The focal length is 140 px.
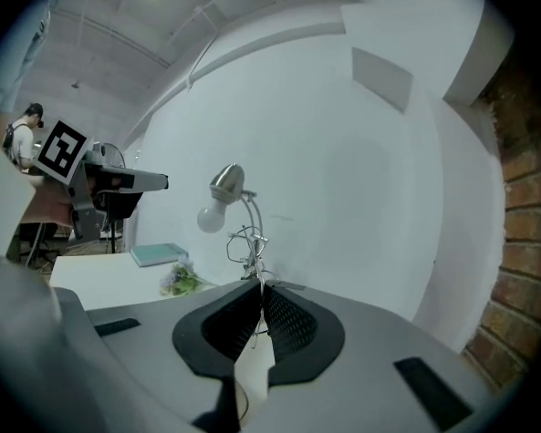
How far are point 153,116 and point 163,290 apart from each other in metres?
2.07

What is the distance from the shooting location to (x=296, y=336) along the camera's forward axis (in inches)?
2.62

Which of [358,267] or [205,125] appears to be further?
[205,125]

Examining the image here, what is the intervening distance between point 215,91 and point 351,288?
1212mm

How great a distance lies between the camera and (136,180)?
5.39 inches

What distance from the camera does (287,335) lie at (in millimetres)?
73

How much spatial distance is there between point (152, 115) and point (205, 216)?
7.183 feet

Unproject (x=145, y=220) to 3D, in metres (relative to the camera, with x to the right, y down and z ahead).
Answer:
(-1.041, 0.040, 0.902)

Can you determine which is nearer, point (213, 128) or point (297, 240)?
point (297, 240)

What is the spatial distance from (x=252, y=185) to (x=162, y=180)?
1.108 ft

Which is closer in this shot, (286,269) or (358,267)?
(358,267)

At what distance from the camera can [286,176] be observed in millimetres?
446

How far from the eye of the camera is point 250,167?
50.5cm

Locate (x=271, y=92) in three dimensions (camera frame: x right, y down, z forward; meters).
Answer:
(0.011, -0.556, 0.488)

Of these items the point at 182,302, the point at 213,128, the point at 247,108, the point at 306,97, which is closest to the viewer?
the point at 182,302

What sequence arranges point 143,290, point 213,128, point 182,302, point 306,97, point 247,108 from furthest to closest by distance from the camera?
point 213,128
point 247,108
point 306,97
point 143,290
point 182,302

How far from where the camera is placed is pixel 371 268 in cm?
32.4

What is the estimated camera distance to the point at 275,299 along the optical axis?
0.294 feet

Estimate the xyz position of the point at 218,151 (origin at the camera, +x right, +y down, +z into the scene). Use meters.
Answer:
(-0.244, -0.306, 0.585)

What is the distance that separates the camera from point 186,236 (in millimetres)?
641

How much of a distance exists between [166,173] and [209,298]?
1056 mm

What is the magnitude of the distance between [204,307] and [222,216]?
0.17 metres

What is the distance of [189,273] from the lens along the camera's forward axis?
0.41 metres
